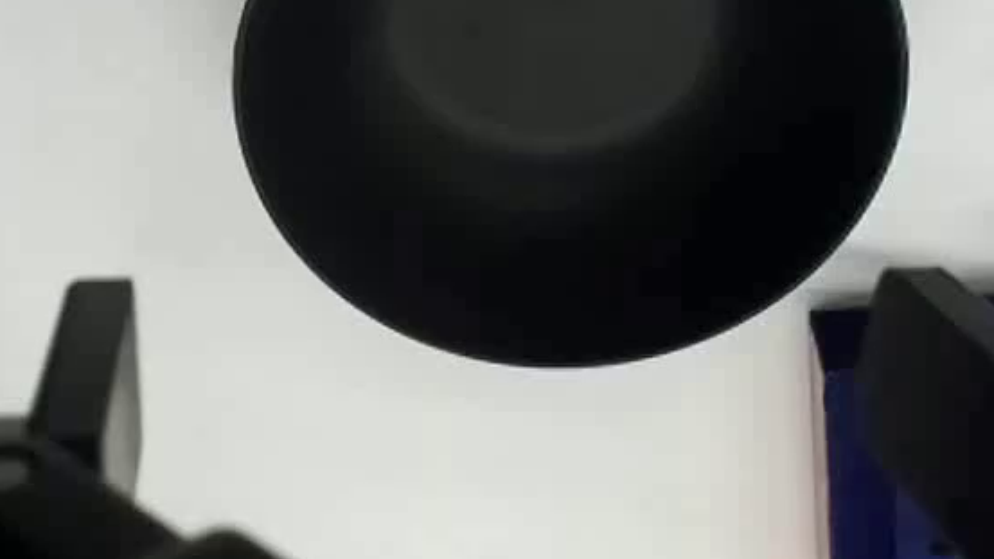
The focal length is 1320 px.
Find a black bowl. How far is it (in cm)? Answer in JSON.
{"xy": [574, 36], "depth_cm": 41.6}
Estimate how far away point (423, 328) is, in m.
0.41
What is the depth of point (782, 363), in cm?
47.6
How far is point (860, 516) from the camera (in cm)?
47.0
